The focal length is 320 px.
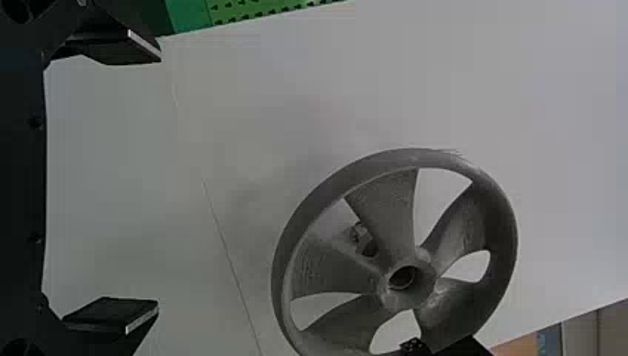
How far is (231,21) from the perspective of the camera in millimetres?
1104

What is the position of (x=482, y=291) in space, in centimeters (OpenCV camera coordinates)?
(20.8, 13.7, 39.1)

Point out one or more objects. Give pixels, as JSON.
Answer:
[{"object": "wheel", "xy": [385, 215]}]

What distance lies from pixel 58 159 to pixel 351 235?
0.381 metres

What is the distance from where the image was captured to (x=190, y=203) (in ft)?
1.359

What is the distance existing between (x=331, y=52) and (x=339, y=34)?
0.080 ft

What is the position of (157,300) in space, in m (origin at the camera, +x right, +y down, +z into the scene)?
(-0.212, 0.164, 0.434)

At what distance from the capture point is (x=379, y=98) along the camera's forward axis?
42.8 cm

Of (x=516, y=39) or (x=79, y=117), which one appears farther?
(x=516, y=39)

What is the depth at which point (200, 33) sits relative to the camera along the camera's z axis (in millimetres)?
374

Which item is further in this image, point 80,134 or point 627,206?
point 627,206

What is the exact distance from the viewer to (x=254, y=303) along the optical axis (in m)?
0.459

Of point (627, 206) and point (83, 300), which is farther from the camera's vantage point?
point (627, 206)

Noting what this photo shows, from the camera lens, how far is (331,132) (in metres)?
0.426

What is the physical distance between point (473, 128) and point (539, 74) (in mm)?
126

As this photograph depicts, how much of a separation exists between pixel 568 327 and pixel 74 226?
1.400m

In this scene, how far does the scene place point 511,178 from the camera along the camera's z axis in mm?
491

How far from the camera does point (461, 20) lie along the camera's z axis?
0.423 metres
